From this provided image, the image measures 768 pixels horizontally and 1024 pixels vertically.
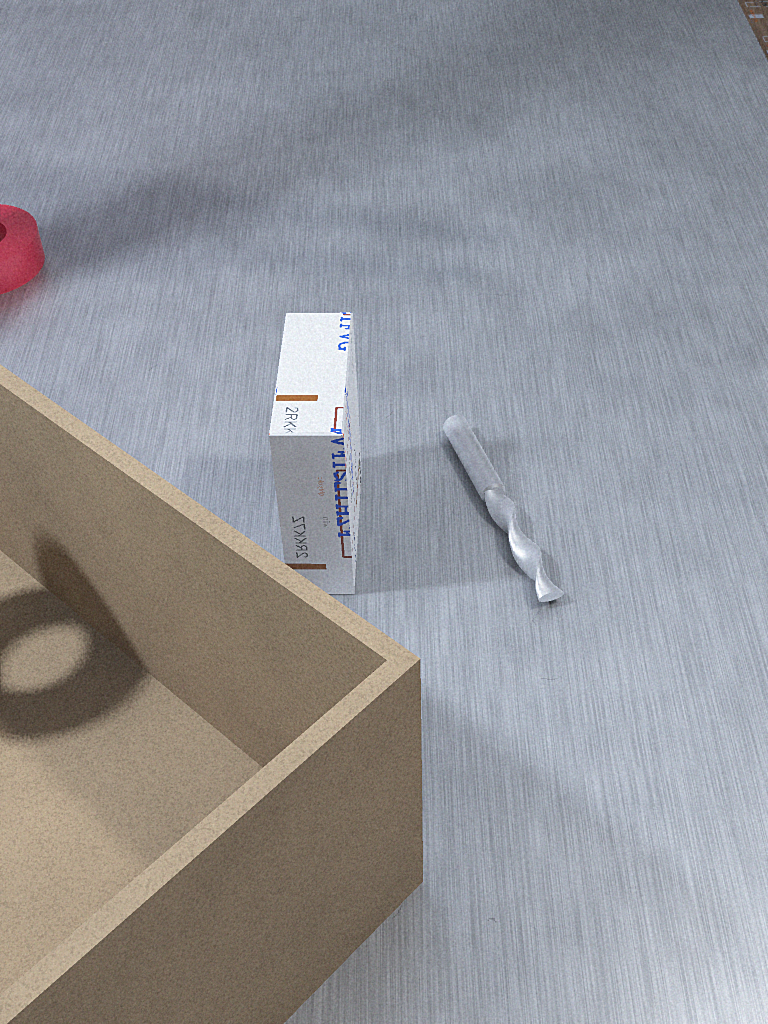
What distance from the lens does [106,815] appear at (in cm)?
44.3

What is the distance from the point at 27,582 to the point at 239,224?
286mm

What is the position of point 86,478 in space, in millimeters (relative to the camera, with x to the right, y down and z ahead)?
(-100, -11, 422)

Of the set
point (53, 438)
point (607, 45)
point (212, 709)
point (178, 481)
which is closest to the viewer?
point (53, 438)

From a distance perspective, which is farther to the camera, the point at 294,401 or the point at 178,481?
the point at 178,481

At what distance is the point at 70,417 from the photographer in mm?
417

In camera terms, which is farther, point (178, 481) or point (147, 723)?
point (178, 481)

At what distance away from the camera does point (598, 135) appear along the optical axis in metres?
0.784

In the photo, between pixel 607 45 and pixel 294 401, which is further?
pixel 607 45

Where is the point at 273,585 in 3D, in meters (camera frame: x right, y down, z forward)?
(-0.032, 0.021, 0.365)

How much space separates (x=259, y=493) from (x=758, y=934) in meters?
0.277

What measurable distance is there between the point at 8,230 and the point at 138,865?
0.398 m

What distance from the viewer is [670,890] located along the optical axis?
1.377ft

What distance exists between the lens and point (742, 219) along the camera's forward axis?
711 millimetres

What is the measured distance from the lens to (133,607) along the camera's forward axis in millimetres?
459

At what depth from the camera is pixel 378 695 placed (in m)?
0.332

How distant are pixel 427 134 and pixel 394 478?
317 mm

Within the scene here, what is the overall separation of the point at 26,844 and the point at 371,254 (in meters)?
0.385

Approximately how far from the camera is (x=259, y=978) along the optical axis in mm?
361

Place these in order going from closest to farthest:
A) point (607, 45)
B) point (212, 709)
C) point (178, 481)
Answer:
point (212, 709) → point (178, 481) → point (607, 45)

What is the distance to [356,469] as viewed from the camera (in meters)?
0.532

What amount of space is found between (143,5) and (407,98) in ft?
0.833

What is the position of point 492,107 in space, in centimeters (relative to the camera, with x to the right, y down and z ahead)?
(7.0, -26.3, 81.4)
